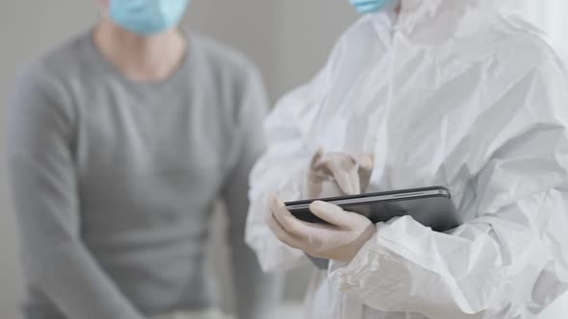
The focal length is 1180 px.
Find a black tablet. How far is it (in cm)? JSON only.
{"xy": [393, 206], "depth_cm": 159.4}
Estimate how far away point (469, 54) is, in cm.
170.0
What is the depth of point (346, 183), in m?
1.739
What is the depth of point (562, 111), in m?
1.612
